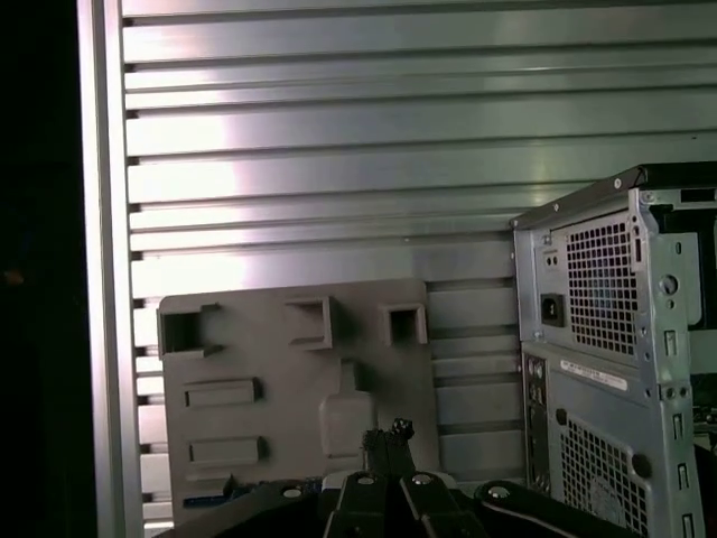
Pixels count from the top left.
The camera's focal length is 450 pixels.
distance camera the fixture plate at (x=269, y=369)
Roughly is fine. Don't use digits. thirty-six centimetres
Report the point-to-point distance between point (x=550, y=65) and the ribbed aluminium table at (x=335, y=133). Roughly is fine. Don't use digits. nineteen centimetres
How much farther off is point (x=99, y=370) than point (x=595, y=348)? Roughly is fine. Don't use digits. nine centimetres
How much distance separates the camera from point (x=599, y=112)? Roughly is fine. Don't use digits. thirty-eight centimetres
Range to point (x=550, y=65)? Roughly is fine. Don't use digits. thirty-eight centimetres
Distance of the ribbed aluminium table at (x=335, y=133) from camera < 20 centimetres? no
